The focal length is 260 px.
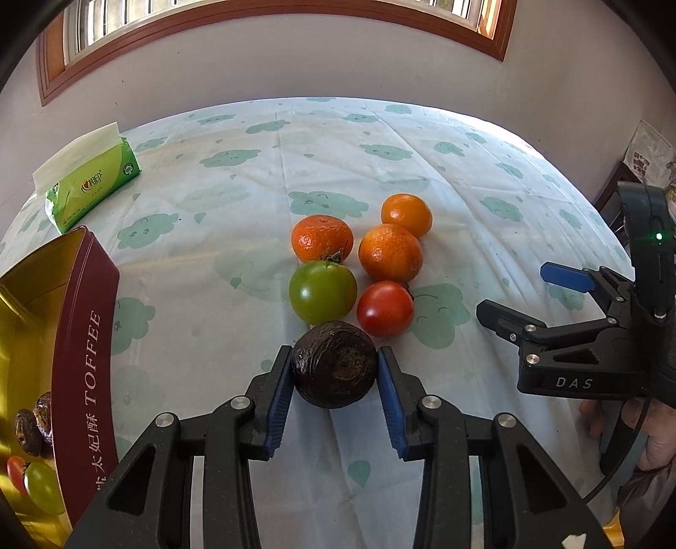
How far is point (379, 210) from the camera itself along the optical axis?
216 mm

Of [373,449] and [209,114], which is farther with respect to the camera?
[209,114]

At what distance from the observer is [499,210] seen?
24.5 cm

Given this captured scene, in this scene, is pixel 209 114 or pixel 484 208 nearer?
pixel 484 208

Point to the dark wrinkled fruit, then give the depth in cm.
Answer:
(333, 364), 10.3 cm

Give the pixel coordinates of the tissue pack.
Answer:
(90, 181)

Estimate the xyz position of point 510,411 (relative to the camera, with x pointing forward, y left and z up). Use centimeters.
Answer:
(12.3, -10.9, -7.8)

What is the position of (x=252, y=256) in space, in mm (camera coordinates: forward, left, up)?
(174, 59, 21)

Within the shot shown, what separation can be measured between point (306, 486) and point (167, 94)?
85.7 cm

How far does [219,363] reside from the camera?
0.424 feet

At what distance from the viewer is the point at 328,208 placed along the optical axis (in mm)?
209

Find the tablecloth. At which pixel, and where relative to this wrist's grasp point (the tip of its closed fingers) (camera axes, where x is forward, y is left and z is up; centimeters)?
(236, 219), offset (6.4, 8.0, 8.9)

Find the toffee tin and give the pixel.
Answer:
(84, 337)

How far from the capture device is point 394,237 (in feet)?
0.489

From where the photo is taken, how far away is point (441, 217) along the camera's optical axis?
22.0 centimetres

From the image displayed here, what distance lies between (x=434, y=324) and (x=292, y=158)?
22.4cm

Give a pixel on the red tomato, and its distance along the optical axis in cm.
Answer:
(385, 309), 13.1 cm

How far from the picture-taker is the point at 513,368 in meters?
0.140

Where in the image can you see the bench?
(423, 159)

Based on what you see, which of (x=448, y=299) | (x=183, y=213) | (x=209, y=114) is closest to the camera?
(x=448, y=299)

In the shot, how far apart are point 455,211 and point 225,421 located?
9.82 inches

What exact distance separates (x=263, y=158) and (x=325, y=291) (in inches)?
8.17

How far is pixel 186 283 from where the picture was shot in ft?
0.514
